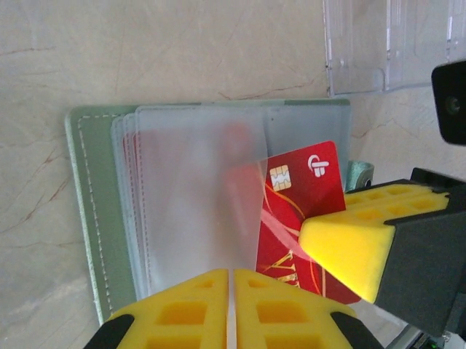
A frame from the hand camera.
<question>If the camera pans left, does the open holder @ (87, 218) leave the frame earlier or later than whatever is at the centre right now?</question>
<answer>later</answer>
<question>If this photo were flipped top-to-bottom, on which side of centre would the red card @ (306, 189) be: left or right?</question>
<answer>right</answer>
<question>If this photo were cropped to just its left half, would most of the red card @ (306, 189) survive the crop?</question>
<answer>no</answer>
